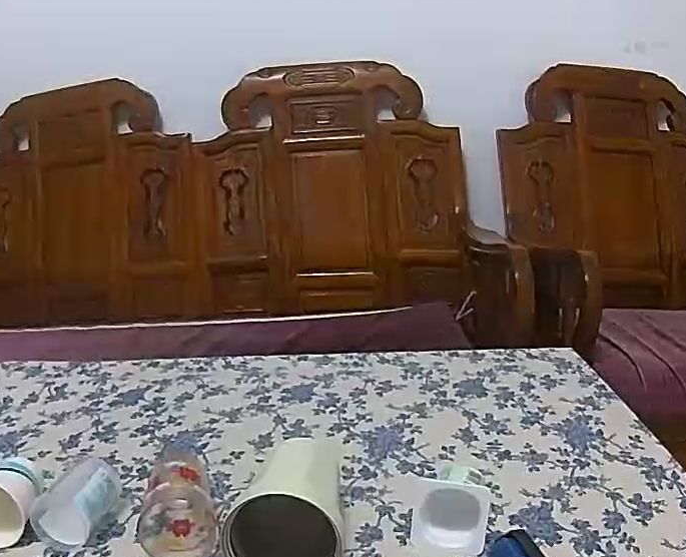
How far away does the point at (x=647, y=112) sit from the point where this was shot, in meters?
1.558 m
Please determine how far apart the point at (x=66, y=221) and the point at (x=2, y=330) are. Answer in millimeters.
362 mm
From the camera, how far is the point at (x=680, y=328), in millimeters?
1305 mm
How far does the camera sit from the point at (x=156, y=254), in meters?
1.594 m
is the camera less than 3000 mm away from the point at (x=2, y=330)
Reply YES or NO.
YES
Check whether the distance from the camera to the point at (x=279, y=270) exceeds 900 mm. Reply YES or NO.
YES
